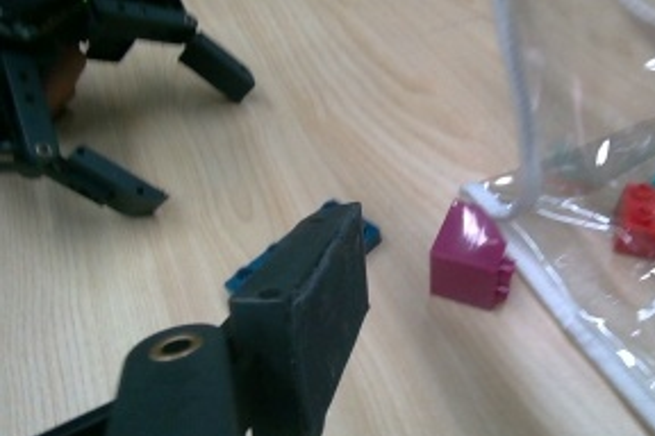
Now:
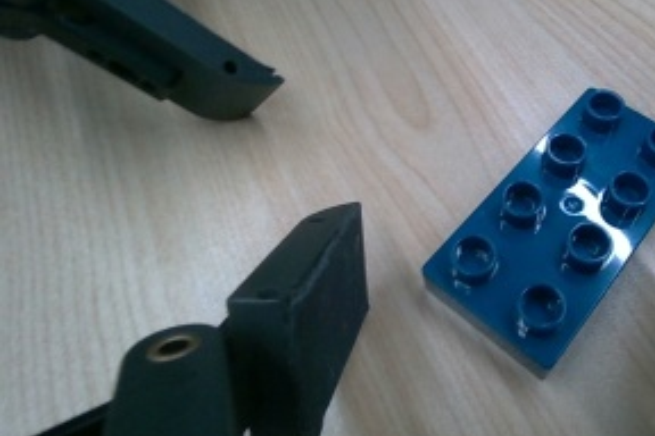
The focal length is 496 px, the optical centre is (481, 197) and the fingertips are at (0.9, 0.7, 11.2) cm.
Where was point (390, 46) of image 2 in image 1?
[238, 177]
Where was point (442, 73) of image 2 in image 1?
[264, 192]
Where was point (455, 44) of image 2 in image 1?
[276, 175]
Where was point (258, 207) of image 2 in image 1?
[148, 261]
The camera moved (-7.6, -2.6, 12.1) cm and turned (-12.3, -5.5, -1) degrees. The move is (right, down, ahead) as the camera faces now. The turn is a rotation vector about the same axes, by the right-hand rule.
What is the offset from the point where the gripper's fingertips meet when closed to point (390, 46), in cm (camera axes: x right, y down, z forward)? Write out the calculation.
In image 1: (238, 177)
Lens distortion: small
With the camera's turn undone = (238, 177) rotated by (12.3, 5.5, 1) degrees = (289, 67)
Disparity in x = 289 - 390 = -101 px
Pixels from centre = 289 - 481 = -192 px
Depth = (focal length * move right - pixels from centre * move ahead) / disparity = (496 * (-7.6) - (-192) * 12.1) / (-101) = (-3769.6 - (-2323.2)) / (-101) = -1446.4 / (-101) = 14.3 cm
Right of the camera = (x - centre x) * depth / focal length = (390 - 481) * 14.3 / 496 = -2.6 cm
Down from the camera = (y - centre y) * depth / focal length = (46 - 197) * 14.3 / 496 = -4.4 cm
Offset = (right, down, depth) - fingertips = (-2.6, -4.4, 14.3) - (0.9, 0.7, 11.2) = (-3.5, -5.1, 3.1) cm
If I closed now, would that point be between the fingertips? no
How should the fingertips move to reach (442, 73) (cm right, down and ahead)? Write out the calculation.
In image 1: (264, 192)
Lens distortion: small
With the camera's turn undone = (264, 192) rotated by (12.3, 5.5, 1) degrees = (315, 82)
Disparity in x = 315 - 442 = -127 px
Pixels from centre = 315 - 481 = -166 px
Depth = (focal length * move right - pixels from centre * move ahead) / disparity = (496 * (-7.6) - (-166) * 12.1) / (-127) = (-3769.6 - (-2008.6)) / (-127) = -1761 / (-127) = 13.9 cm
Right of the camera = (x - centre x) * depth / focal length = (442 - 481) * 13.9 / 496 = -1.1 cm
Down from the camera = (y - centre y) * depth / focal length = (73 - 197) * 13.9 / 496 = -3.5 cm
Offset = (right, down, depth) - fingertips = (-1.1, -3.5, 13.9) - (0.9, 0.7, 11.2) = (-2.0, -4.2, 2.7) cm
If I closed now, would that point be between the fingertips? no
